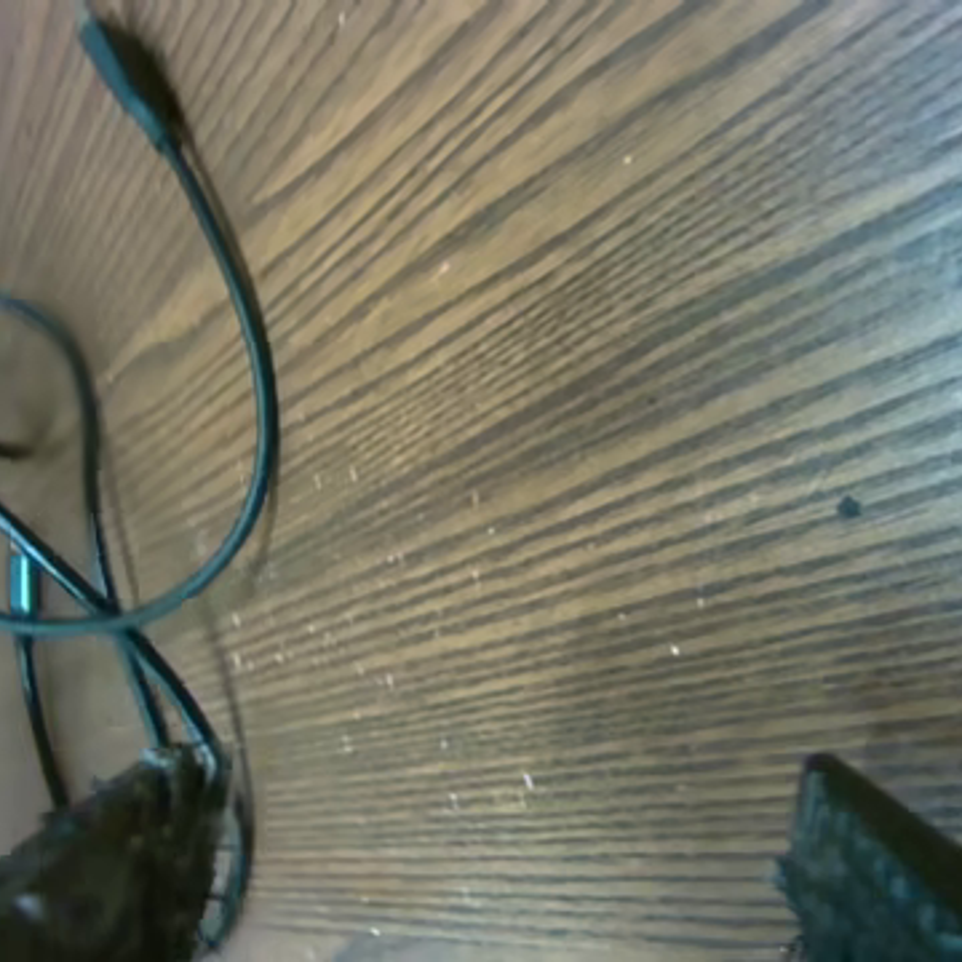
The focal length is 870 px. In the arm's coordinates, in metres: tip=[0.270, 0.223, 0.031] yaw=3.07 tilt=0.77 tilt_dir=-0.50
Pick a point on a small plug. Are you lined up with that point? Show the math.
Small plug: pixel (124, 57)
Going straight down, the gripper lands at: (710, 686)
Error right in the image: about -0.167 m
Error up in the image: about 0.121 m
Image right, in the arm's axes = (cos(yaw), sin(yaw)) = (cos(3.07), sin(3.07)) = (-0.997, 0.072)
Image up, in the arm's axes = (-sin(yaw), cos(yaw)) = (-0.072, -0.997)
Move = error right * image right + error up * image up = -0.167 * (-0.997, 0.072) + 0.121 * (-0.072, -0.997) = (0.158, -0.133) m
Target = tip + move = (0.270, 0.223) + (0.158, -0.133) = (0.428, 0.090) m
Length of the move = sqrt(0.158^2 + (-0.133)^2) = 0.207 m
Lined up (within 0.02 m)? 0.207 >= 0.02, so no
